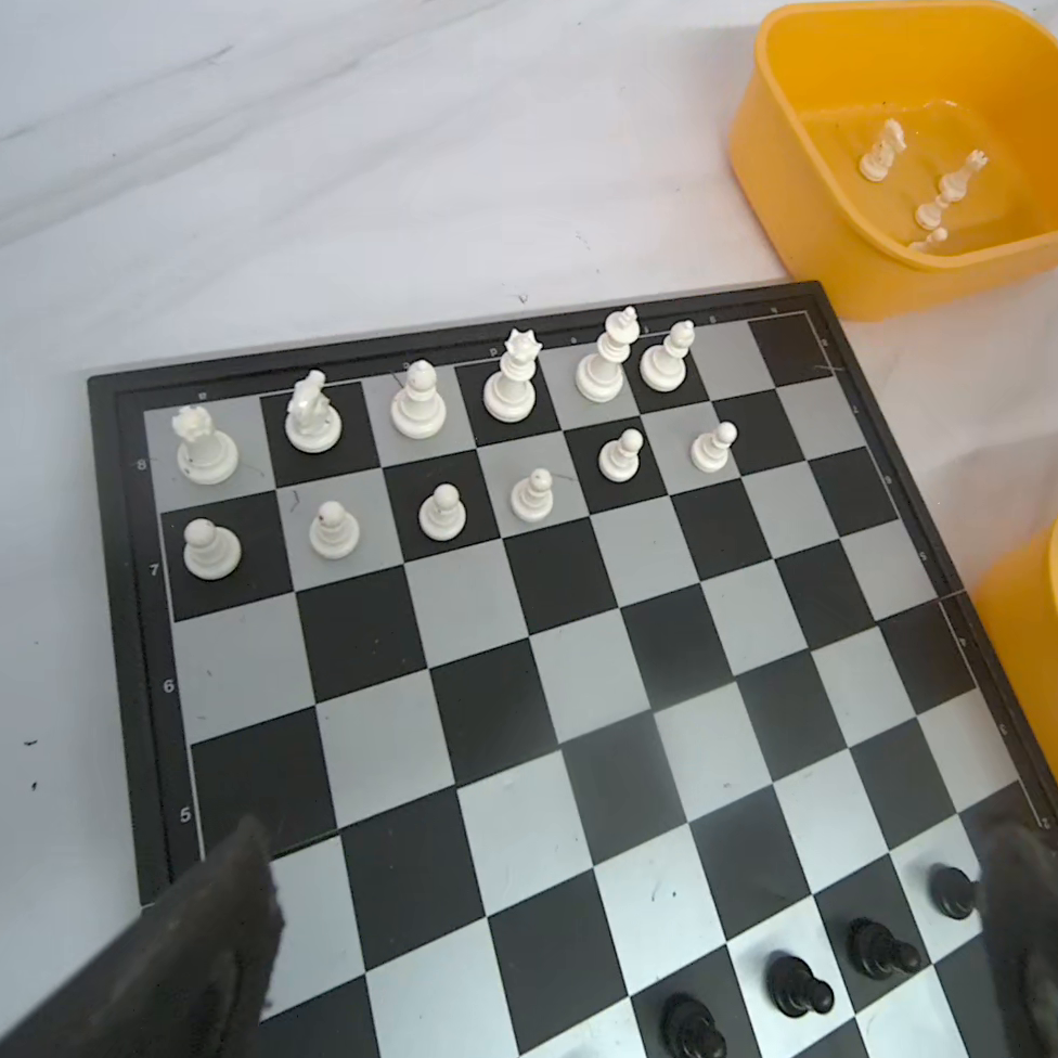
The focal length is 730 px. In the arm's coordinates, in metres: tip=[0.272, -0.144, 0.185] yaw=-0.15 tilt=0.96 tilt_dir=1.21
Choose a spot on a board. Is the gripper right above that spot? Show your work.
Board: pixel (615, 744)
Going straight down, the gripper lands at: (479, 863)
Gap right in the picture ≈ 0.044 m
Gap up in the picture ≈ 0.034 m
Picture right, in the arm's axes = (cos(yaw), sin(yaw)) = (cos(-0.15), sin(-0.15)) = (0.989, -0.149)
Picture up, in the arm's axes = (-sin(yaw), cos(yaw)) = (0.149, 0.989)
Move = gap right * picture right + gap up * picture up = 0.044 * (0.989, -0.149) + 0.034 * (0.149, 0.989) = (0.049, 0.027) m
New position = tip + move = (0.272, -0.144) + (0.049, 0.027) = (0.321, -0.117) m
Length of the move = sqrt(0.049^2 + 0.027^2) = 0.056 m
Lined up (within 0.02 m)? 0.056 >= 0.02, so no
